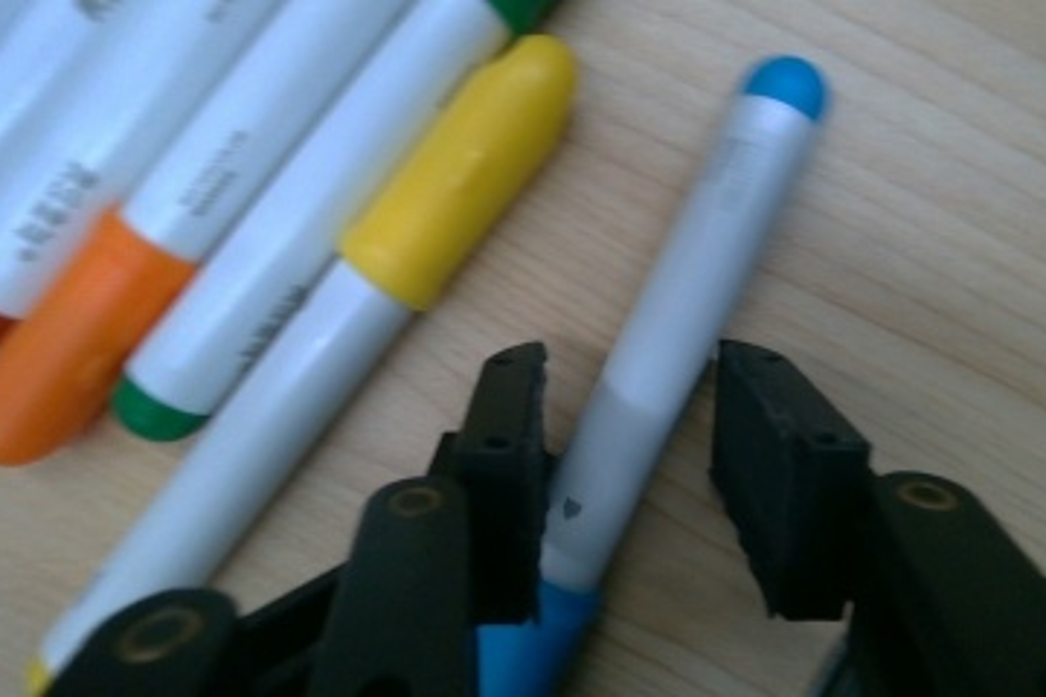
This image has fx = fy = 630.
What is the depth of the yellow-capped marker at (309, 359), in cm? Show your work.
Actual span ≈ 1.4 cm
Edges: (280, 337), (354, 394)
Span in the image = √((354 − 280)² + (394 − 337)²) = 93 px
Depth = focal length × actual span / span in the image = 630 × 1.4 / 93 = 9.5 cm
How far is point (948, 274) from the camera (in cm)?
10.9
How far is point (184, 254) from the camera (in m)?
0.100
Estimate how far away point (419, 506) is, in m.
0.067
